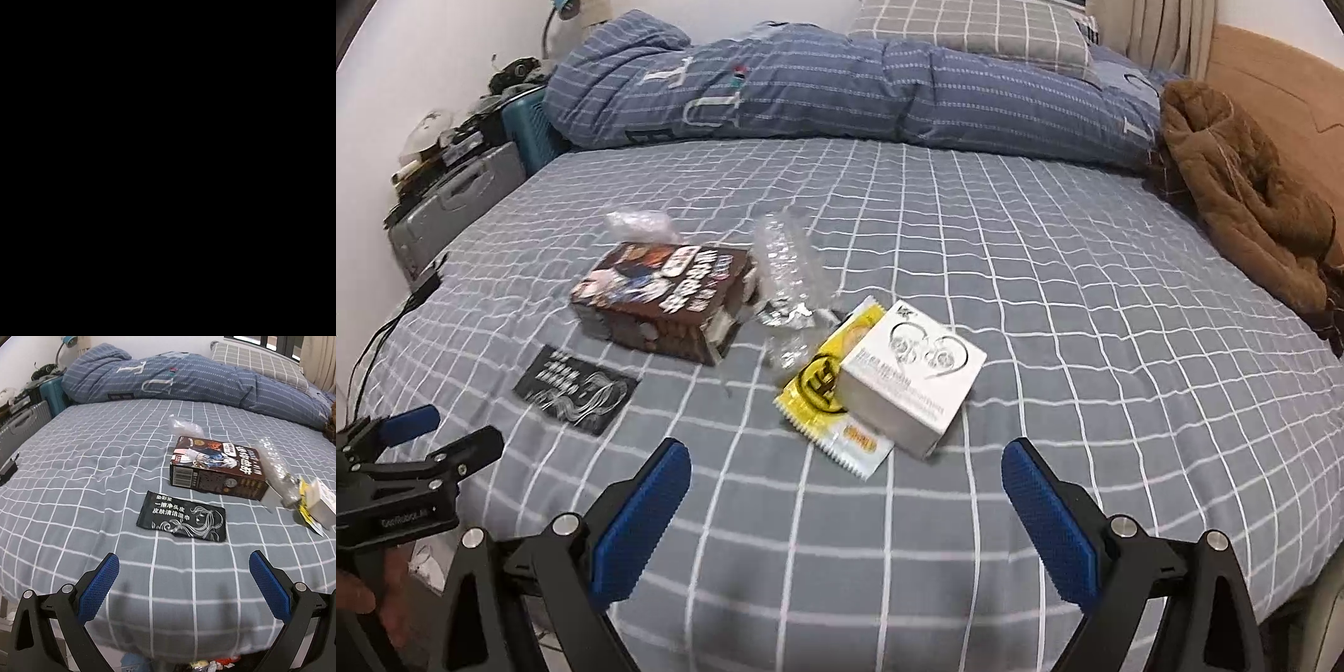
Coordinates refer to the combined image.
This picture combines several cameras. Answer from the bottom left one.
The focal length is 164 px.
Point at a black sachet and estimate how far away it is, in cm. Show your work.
Location: (182, 519)
Endpoints: (141, 509), (226, 527)
Apparent size = sqrt((226 - 141)^2 + (527 - 509)^2) = 87 px
Real size: about 11.9 cm
Distance from the camera = focal length * real size / apparent size = 164 * 11.9 / 87 = 22.4 cm
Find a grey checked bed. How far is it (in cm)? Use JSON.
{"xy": [78, 500], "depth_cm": 22.4}
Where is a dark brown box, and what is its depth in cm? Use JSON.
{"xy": [218, 467], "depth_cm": 22.8}
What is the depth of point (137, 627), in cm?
13.5
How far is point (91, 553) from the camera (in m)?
0.177
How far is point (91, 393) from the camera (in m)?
0.621
